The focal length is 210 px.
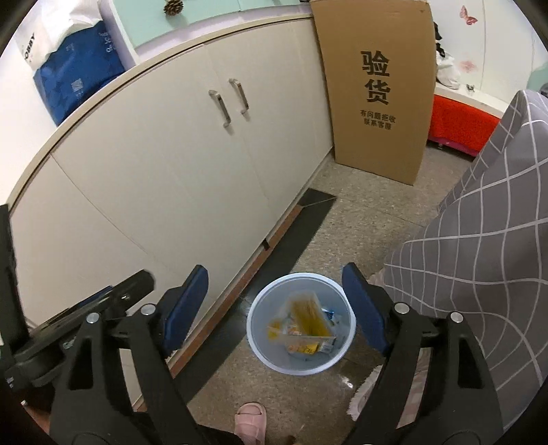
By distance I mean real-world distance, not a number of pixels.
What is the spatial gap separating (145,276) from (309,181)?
927mm

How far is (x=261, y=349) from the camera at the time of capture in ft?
1.377

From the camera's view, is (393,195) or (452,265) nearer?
(452,265)

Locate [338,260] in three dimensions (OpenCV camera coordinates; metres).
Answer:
(0.238, 0.186, 0.754)

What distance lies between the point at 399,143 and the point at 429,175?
0.299 m

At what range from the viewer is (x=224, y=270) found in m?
0.676

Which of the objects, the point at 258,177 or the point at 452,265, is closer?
the point at 452,265

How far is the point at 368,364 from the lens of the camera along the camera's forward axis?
0.493 metres

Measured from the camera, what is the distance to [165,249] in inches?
18.11

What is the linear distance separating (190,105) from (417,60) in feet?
2.381

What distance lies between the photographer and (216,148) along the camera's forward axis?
49.1 cm

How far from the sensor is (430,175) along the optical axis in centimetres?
86.9

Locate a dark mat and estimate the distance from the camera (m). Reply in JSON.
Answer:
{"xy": [291, 240], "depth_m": 0.868}

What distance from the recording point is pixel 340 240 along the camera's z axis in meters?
0.804

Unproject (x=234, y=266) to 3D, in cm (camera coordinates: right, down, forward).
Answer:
(-14.2, 19.3, 71.4)

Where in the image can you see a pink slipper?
[250,421]

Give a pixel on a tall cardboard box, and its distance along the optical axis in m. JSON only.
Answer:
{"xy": [377, 96], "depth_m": 0.669}

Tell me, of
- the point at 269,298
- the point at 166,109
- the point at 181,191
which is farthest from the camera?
the point at 269,298

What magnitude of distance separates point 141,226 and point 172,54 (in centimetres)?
36.9

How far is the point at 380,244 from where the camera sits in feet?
2.447
